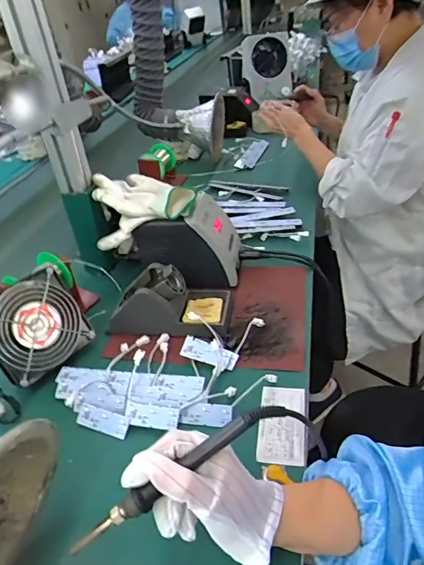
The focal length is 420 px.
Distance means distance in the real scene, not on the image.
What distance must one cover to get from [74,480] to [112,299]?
308 millimetres

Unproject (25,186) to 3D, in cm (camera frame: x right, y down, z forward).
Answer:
(-50.1, -25.9, 113.9)

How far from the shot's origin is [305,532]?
1.171 feet

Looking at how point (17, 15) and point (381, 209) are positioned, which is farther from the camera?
point (381, 209)

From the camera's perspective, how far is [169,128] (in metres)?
1.082

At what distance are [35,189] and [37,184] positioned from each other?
1.5 cm

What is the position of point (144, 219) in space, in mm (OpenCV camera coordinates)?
(-100, -94, 630)

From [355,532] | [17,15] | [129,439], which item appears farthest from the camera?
[17,15]

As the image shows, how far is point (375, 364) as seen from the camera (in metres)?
1.302

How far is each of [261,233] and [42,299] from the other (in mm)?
417

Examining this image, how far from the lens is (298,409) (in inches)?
20.35

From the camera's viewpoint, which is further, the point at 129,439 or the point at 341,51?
the point at 341,51

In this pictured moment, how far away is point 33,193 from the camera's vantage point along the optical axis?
115.7 centimetres

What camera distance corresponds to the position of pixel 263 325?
1.984 ft

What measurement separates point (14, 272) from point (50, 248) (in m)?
0.123

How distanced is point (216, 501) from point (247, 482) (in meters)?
0.035

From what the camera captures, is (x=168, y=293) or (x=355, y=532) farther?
(x=168, y=293)

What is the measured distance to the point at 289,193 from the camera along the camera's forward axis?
0.955 meters

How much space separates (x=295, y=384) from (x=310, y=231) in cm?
33.8

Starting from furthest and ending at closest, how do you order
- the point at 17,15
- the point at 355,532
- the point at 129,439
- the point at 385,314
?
1. the point at 385,314
2. the point at 17,15
3. the point at 129,439
4. the point at 355,532

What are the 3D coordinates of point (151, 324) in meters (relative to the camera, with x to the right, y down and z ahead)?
(-0.086, 0.060, 0.605)

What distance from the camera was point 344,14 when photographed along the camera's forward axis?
2.885 ft

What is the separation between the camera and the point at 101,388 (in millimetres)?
525
